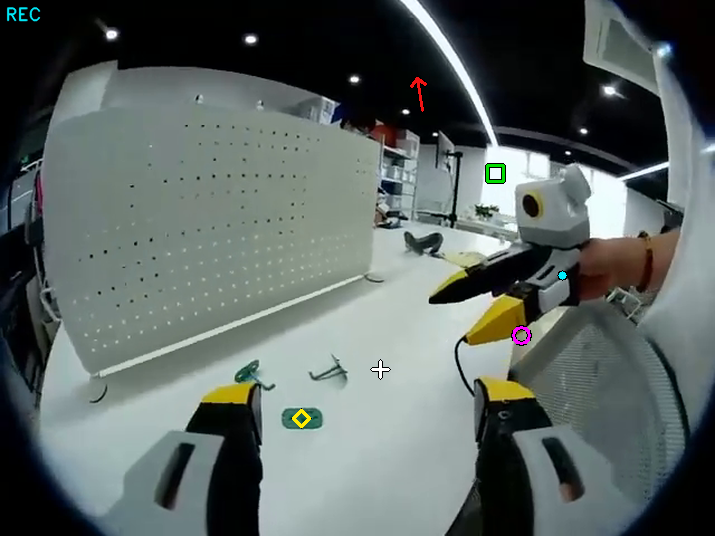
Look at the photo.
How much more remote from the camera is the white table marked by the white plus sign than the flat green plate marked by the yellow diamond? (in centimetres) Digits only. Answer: 9.9
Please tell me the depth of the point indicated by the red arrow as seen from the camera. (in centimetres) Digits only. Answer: 270.8
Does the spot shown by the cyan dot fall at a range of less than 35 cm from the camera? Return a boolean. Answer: True
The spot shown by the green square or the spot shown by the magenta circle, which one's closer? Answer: spot shown by the magenta circle
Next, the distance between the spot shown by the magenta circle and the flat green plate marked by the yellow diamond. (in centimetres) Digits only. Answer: 43.6
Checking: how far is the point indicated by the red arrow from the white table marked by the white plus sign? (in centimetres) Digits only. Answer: 407.4
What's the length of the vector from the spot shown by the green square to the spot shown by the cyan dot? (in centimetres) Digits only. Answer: 584.2
